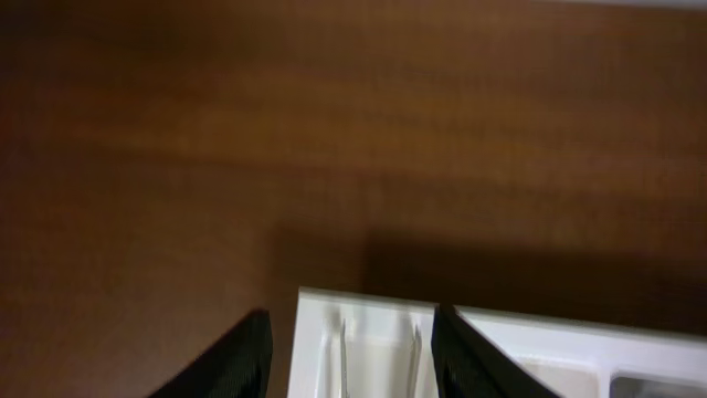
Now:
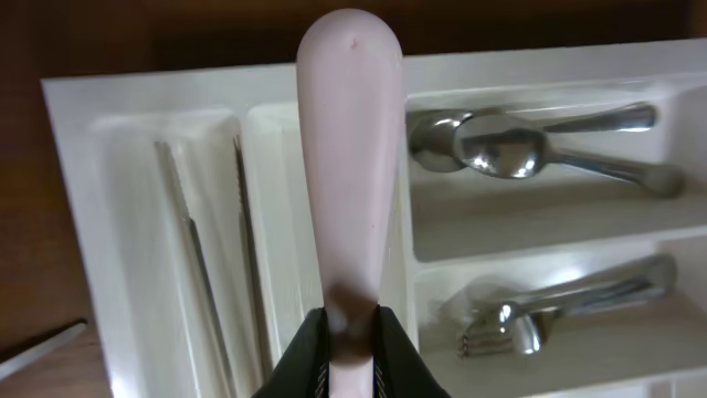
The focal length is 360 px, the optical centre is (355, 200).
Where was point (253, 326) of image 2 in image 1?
out of view
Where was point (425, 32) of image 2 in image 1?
[608, 278]
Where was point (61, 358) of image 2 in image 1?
out of view
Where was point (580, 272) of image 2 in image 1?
out of view
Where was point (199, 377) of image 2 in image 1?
out of view
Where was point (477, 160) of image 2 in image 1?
out of view
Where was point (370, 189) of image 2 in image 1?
out of view
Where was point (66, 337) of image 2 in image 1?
out of view
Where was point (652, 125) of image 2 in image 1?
out of view
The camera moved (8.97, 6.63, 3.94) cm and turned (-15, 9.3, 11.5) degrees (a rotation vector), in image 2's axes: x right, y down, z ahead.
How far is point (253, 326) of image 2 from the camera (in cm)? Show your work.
Same point in image 1: out of view, so can't triangulate
Depth ≈ 25.5 cm
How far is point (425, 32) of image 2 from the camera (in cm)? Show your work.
Same point in image 1: (608, 278)
Lens distortion: small
Corrected for the turn = (608, 278) rotated by (15, -9.3, -11.5) degrees = (529, 139)
Disparity in y = 139 - 32 = 107 px
Pixels from centre = 139 - 200 = -61 px
Depth = (focal length × move down - pixels from centre × move ahead) / disparity = (360 × 6.63 - (-61) × 3.94) / 107 = (2386.8 - (-240.34)) / 107 = 2627.14 / 107 = 24.6 cm
